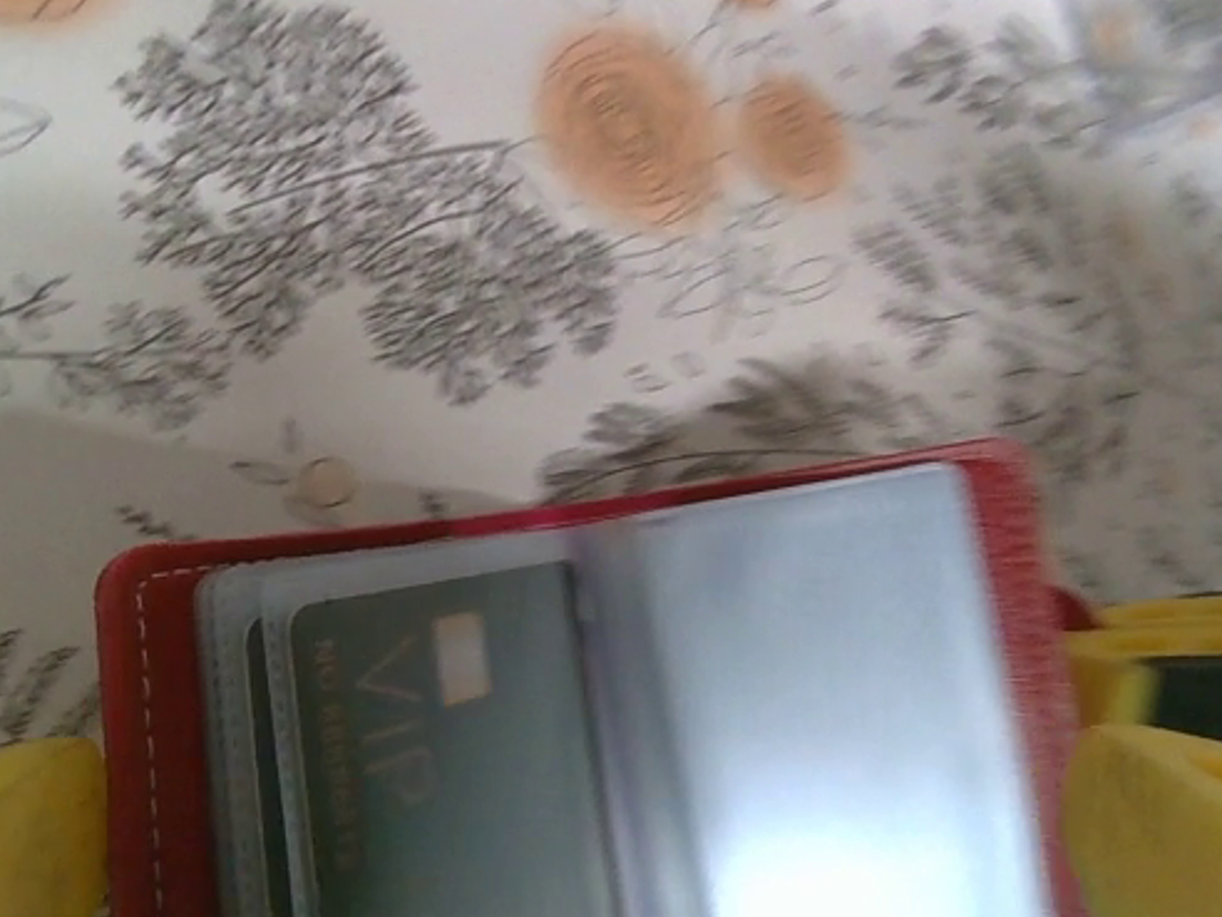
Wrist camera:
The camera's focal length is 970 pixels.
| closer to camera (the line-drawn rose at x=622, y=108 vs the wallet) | the wallet |
